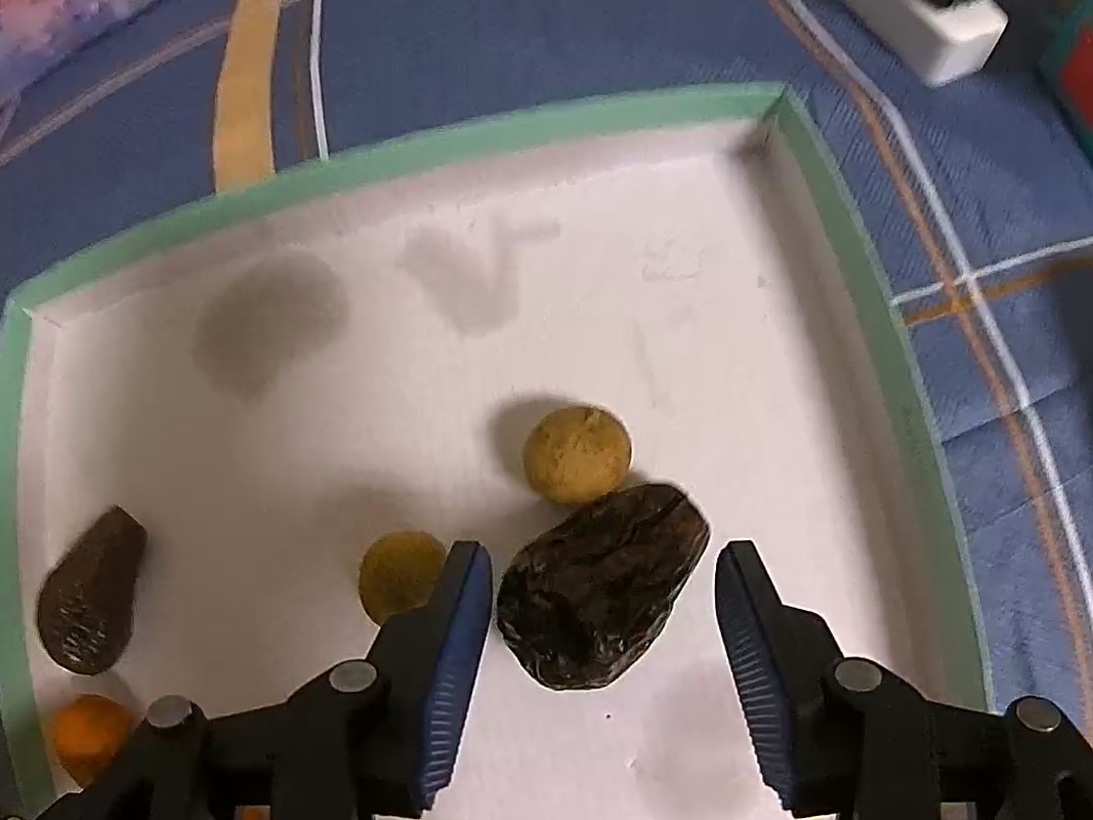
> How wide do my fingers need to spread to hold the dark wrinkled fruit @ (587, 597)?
34 mm.
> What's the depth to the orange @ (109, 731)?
122 mm.
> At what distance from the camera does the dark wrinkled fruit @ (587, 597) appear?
128 mm.
